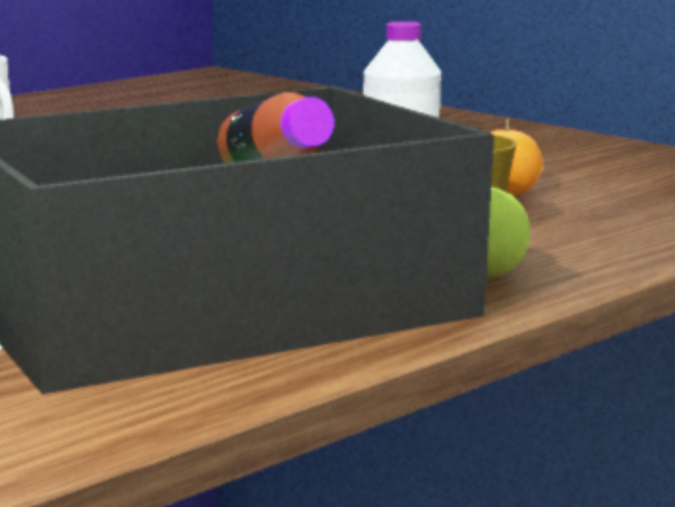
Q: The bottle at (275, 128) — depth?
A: The picture puts the bottle at (275, 128) at a depth of 84.5 cm.
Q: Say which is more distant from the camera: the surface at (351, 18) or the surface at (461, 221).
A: Ranking the surface at (351, 18) and the surface at (461, 221) by depth, the farther comes out as the surface at (351, 18).
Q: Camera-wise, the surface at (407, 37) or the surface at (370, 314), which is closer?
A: Between the surface at (407, 37) and the surface at (370, 314), the lens is nearest to the surface at (370, 314).
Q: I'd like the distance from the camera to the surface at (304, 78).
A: Relative to the camera, the surface at (304, 78) sits at a depth of 174.7 cm.
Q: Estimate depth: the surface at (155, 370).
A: In camera coordinates, the surface at (155, 370) has a depth of 77.2 cm.
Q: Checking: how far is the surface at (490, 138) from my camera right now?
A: The camera sees the surface at (490, 138) at a depth of 84.7 cm.
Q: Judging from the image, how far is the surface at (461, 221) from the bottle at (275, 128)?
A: distance from the surface at (461, 221) to the bottle at (275, 128) is roughly 13.0 cm
